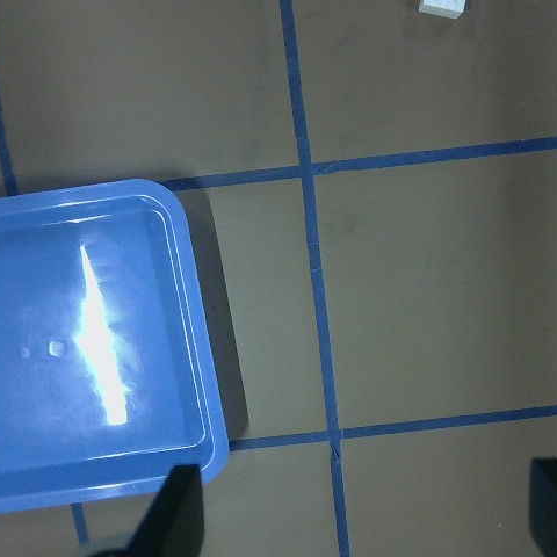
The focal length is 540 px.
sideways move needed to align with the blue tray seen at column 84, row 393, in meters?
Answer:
For the blue tray seen at column 84, row 393: 0.225 meters left.
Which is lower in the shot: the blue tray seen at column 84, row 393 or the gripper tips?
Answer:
In the shot, the gripper tips appear lower than the blue tray seen at column 84, row 393.
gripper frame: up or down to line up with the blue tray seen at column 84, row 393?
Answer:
To aim directly at the blue tray seen at column 84, row 393, the end effector must shift, in its own frame, down.
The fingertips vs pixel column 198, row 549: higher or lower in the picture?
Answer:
In the picture, the fingertips appear higher than pixel column 198, row 549.
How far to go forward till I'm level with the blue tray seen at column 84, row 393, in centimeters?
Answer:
About 31.3 centimeters, forward only.
